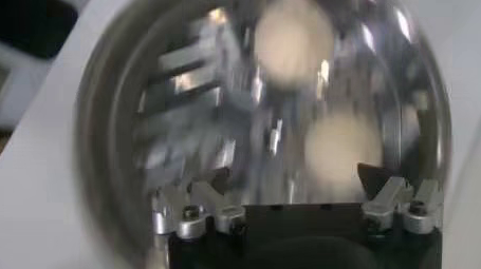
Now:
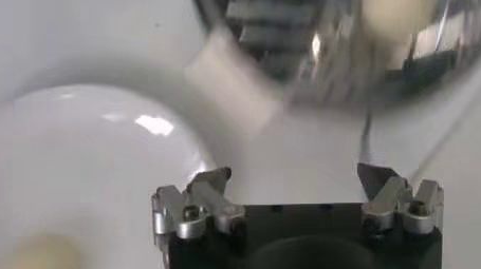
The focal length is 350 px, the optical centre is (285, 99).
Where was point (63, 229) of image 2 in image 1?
out of view
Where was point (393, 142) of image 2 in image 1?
hidden
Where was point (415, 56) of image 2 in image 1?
hidden
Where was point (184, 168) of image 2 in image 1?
out of view
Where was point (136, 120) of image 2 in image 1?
out of view
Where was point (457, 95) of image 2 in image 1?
[452, 155]
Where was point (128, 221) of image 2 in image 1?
out of view
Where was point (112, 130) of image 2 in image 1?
out of view
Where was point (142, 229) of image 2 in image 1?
out of view
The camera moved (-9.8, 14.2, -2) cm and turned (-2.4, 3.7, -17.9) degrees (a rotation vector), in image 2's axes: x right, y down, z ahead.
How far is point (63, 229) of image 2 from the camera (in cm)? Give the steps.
Match in image 1: out of view, so can't triangulate
Depth ≈ 43.7 cm
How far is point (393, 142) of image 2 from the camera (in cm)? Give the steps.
Match in image 1: hidden, so can't triangulate
Depth ≈ 55.3 cm
